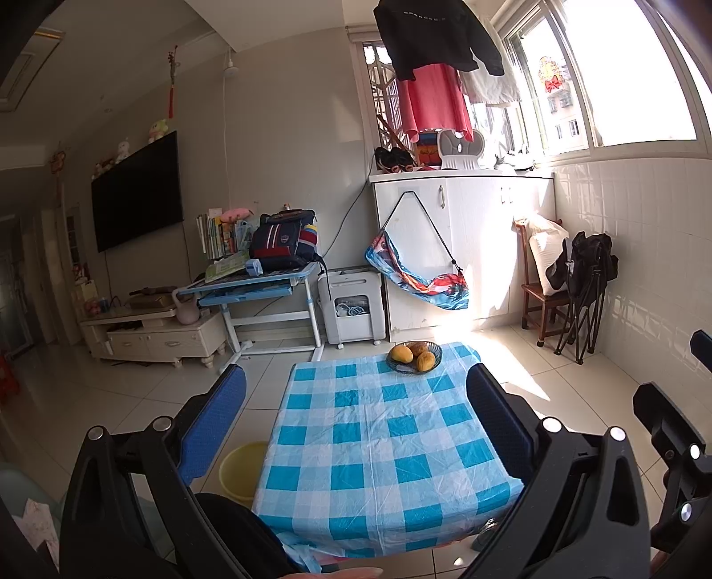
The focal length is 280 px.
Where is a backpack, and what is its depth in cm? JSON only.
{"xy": [285, 238], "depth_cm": 130.8}
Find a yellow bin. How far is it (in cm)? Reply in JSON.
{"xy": [240, 469], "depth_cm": 63.0}
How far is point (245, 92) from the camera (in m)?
1.42
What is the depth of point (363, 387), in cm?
63.1
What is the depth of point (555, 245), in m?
1.21
